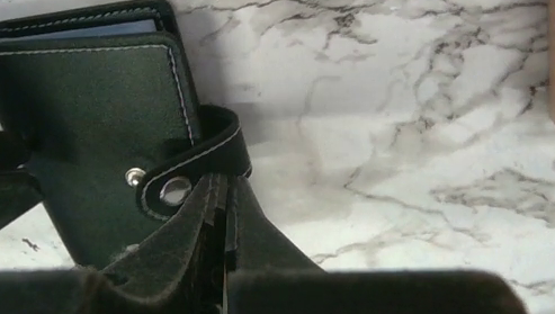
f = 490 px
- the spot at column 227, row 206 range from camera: 11.5 cm
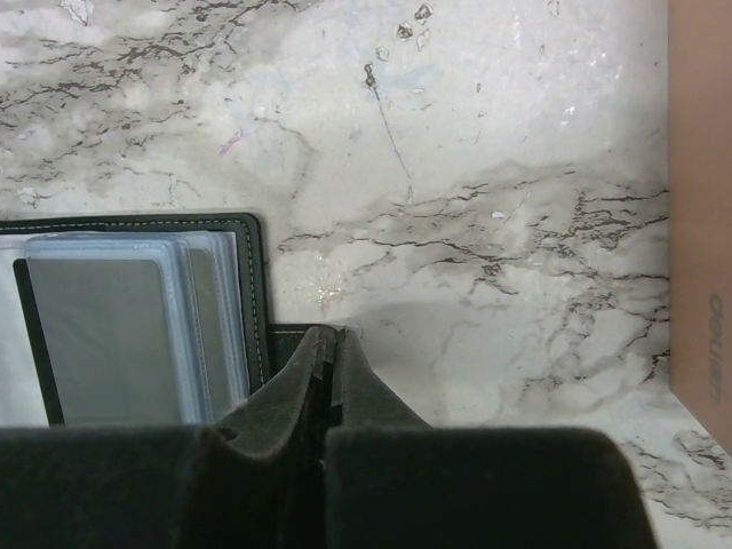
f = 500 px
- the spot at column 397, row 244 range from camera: 16.6 cm
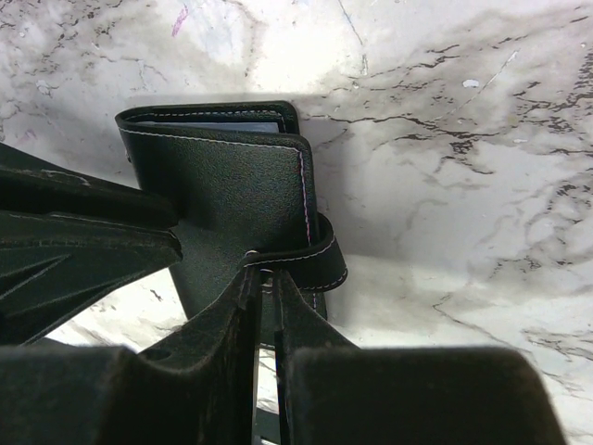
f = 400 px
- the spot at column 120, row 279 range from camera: 14.2 cm
